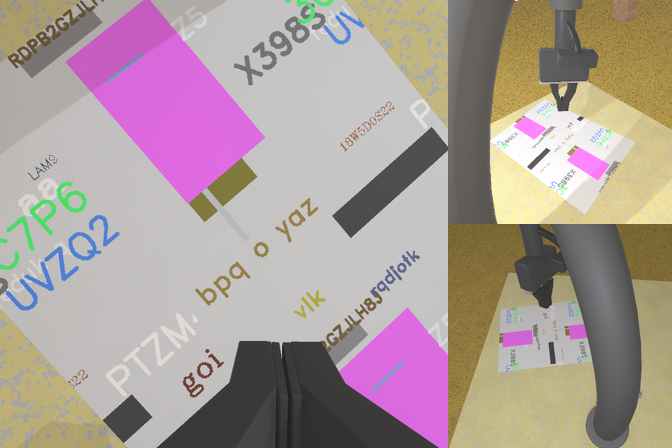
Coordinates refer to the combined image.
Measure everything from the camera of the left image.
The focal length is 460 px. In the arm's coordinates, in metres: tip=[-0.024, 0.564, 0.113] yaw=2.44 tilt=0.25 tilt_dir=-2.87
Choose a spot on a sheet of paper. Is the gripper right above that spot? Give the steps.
Sheet of paper: pixel (235, 216)
Spot straight below the gripper: (241, 322)
Error right in the picture: about -0.002 m
Error up in the picture: about 0.049 m
Picture right, in the arm's axes = (cos(yaw), sin(yaw)) = (cos(2.44), sin(2.44)) = (-0.764, 0.645)
Picture up, in the arm's axes = (-sin(yaw), cos(yaw)) = (-0.645, -0.764)
Move = error right * picture right + error up * picture up = -0.002 * (-0.764, 0.645) + 0.049 * (-0.645, -0.764) = (-0.030, -0.039) m
Target = tip + move = (-0.024, 0.564) + (-0.030, -0.039) = (-0.054, 0.525) m
Distance to move = sqrt((-0.030)^2 + (-0.039)^2) = 0.049 m
Lined up (within 0.02 m)? 0.049 >= 0.02, so no
